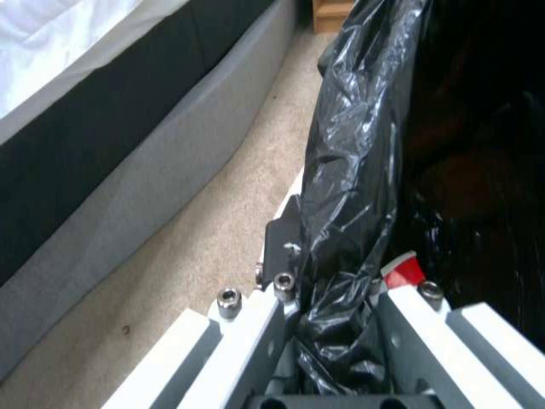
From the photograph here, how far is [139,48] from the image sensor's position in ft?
1.541

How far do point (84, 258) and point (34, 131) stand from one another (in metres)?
0.250

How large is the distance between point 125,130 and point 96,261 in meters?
0.222

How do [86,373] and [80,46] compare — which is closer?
[80,46]

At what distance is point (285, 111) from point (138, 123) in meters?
0.468

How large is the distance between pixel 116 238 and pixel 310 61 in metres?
0.792

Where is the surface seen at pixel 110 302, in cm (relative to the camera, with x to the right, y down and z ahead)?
(-32.6, 14.1, 55.5)

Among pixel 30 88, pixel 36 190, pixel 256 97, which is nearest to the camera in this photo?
pixel 30 88

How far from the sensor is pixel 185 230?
0.638 meters

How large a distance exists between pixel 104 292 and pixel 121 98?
30.6 centimetres

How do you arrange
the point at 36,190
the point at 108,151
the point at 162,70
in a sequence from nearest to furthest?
the point at 36,190 → the point at 108,151 → the point at 162,70

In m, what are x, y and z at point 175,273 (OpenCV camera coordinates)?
(-0.200, 0.100, 0.572)

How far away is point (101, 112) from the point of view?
0.434m

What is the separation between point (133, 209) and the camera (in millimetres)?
580

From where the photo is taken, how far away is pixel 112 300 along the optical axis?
21.98 inches

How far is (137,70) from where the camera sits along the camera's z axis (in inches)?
18.85

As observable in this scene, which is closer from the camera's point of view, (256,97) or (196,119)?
(196,119)

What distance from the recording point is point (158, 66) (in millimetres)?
520

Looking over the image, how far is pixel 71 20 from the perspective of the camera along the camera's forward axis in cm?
34.1

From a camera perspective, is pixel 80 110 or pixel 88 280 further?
pixel 88 280

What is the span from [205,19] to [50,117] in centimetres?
36.9

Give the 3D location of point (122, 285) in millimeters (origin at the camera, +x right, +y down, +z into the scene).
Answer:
(-312, 119, 575)

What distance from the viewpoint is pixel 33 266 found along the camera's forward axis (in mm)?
475
